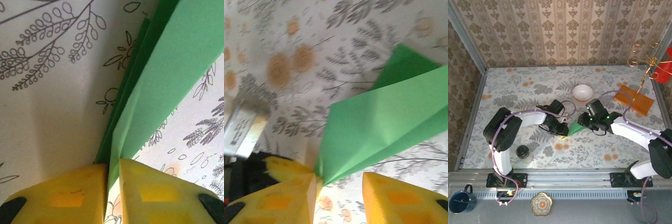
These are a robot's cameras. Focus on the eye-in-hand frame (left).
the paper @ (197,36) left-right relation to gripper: Right
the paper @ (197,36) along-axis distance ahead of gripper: 1.4 cm
